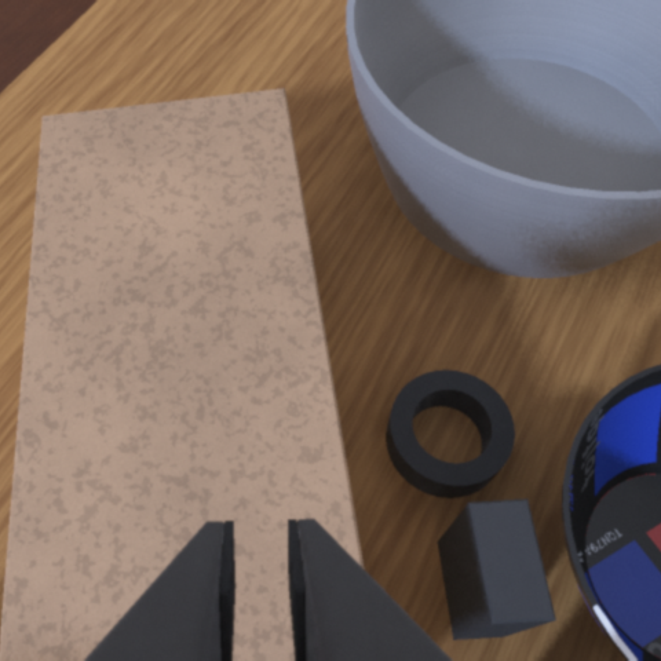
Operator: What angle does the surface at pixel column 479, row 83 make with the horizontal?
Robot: Approximately 0°.
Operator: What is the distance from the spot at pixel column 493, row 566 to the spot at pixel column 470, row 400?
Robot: Approximately 9.0cm.
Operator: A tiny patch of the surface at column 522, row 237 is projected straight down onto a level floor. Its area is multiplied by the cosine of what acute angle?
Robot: Approximately 74°.
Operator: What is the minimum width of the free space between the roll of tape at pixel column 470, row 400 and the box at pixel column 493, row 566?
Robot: Approximately 1.7cm.
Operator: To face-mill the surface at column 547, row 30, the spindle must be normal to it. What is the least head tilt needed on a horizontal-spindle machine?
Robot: Approximately 19°.
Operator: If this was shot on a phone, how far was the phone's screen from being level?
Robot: Approximately 29°.
